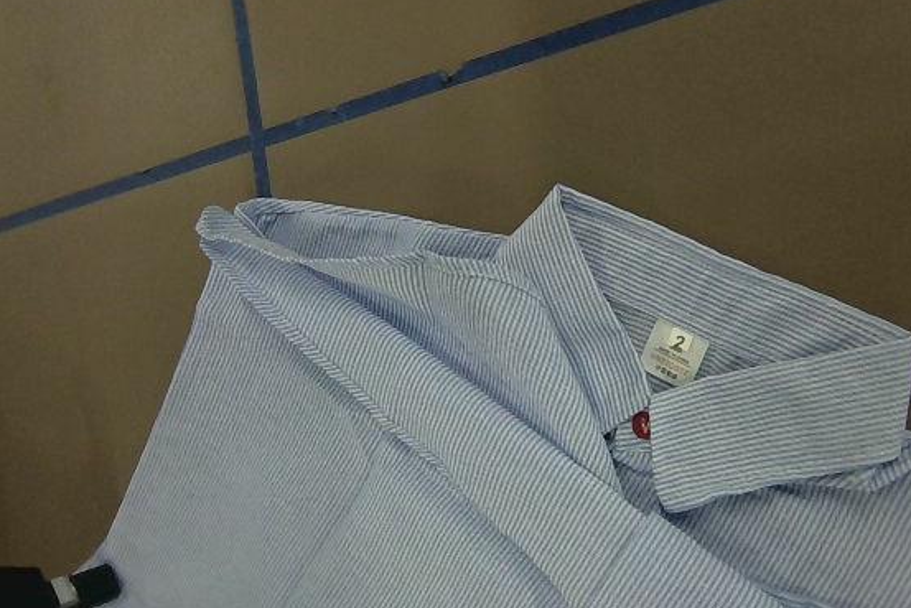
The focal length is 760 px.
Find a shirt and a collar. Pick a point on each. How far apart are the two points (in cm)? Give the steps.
Shirt: at (406, 524), depth ≈ 39.2 cm
Collar: at (801, 396), depth ≈ 30.3 cm
Difference in the image plane ≈ 18.6 cm
Depth difference = 39.2 − 30.3 = 8.9 cm
Total distance = √(difference in the image plane² + depth difference²) = √(18.6² + 8.9²) = 20.6 cm
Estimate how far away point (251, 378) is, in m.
0.428
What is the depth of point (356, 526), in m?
0.404
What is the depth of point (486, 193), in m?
0.373
